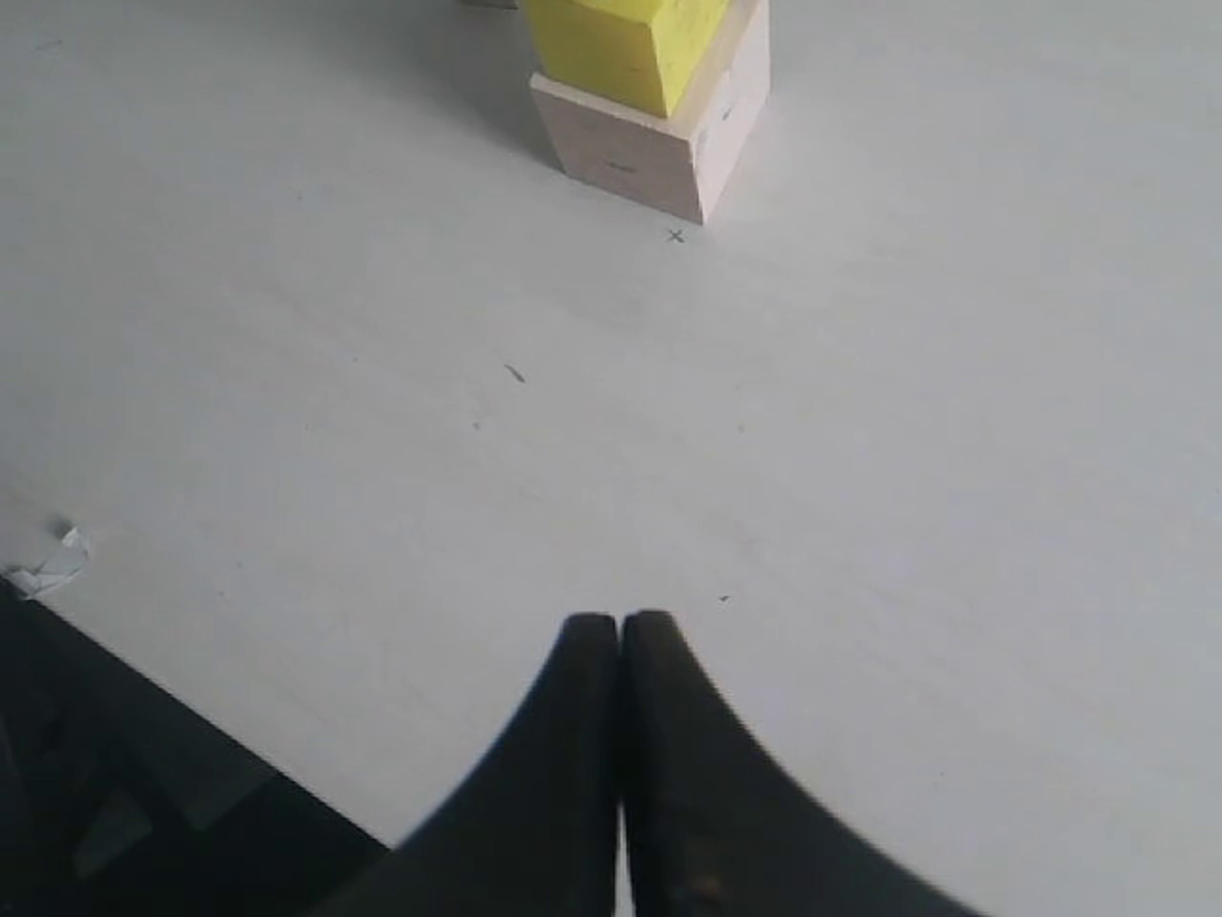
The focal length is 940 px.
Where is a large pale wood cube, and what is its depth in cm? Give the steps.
Location: (673, 163)
Edges: (565, 169), (769, 91)
Size in the image = √((769 - 565)² + (169 - 91)²) = 218 px
True size ≈ 10.8 cm
Distance from the camera = focal length · true size / size in the image = 940 · 10.8 / 218 = 46.6 cm
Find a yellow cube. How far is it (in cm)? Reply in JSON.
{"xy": [631, 52], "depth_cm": 36.6}
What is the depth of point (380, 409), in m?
0.484
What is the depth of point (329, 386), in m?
0.494
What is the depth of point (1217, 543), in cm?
39.2
